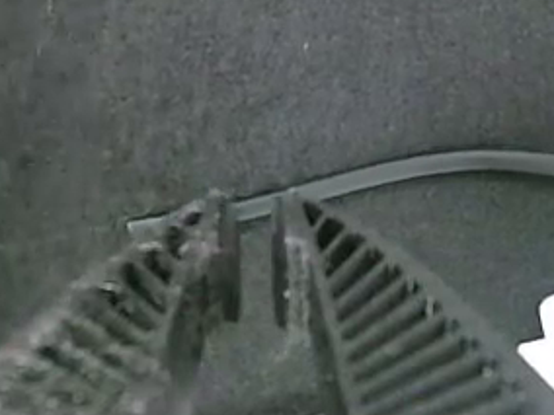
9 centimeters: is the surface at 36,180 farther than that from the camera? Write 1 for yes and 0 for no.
1
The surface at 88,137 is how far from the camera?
20.2 centimeters.
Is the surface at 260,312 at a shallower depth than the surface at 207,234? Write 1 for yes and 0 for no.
0
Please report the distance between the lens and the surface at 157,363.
10.3 centimeters.
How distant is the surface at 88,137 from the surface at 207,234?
8.3 centimeters.
